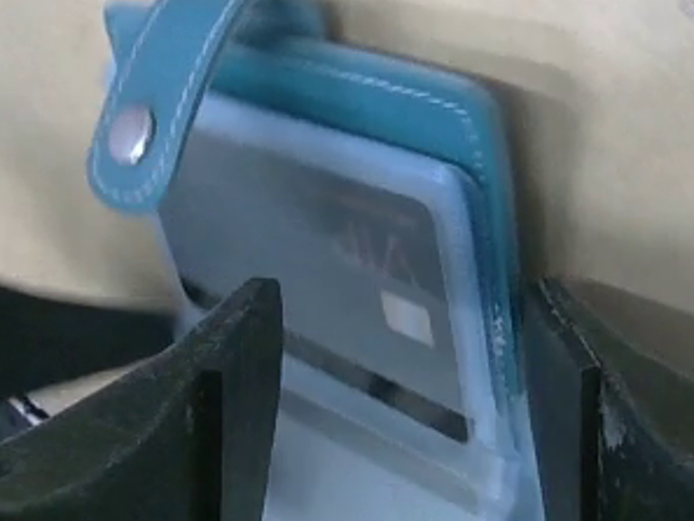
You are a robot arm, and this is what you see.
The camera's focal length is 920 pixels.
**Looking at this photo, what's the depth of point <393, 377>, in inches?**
Roughly 6.9 inches.

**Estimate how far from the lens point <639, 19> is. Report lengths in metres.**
Roughly 0.121 metres.

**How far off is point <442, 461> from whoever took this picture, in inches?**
Roughly 7.0 inches.

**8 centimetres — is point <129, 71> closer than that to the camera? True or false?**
False.

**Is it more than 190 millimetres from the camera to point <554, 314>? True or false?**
False.

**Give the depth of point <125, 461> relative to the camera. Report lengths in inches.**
Roughly 3.0 inches.

